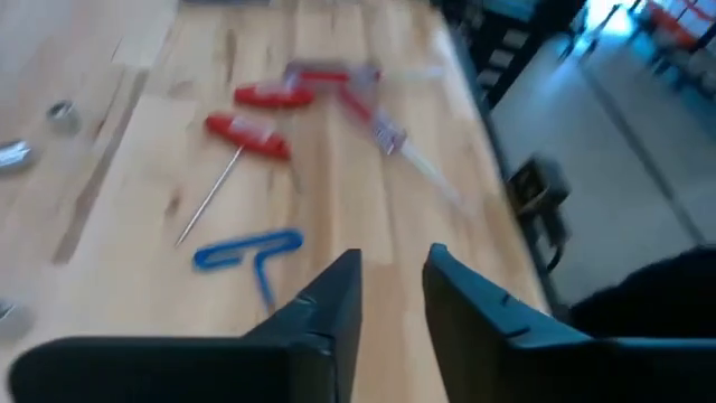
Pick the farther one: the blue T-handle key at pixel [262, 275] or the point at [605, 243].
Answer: My answer is the point at [605, 243].
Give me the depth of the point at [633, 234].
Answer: Close to 1.676 m.
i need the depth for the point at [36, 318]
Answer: I'd estimate 0.205 m.
